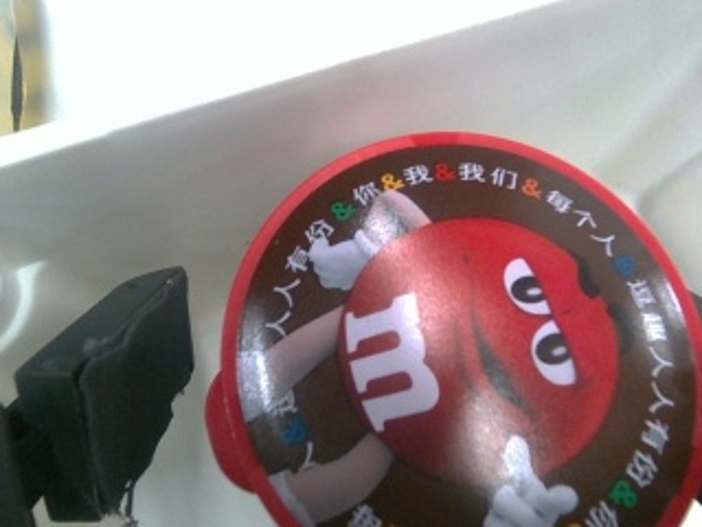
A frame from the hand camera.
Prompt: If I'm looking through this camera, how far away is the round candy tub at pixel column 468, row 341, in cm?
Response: 6

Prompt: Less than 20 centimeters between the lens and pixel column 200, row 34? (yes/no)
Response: yes

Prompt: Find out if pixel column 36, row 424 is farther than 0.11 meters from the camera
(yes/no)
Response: no

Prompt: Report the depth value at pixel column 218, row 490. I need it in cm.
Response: 12

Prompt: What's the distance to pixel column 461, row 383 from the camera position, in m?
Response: 0.06

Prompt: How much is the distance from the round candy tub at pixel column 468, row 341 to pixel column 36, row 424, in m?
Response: 0.06

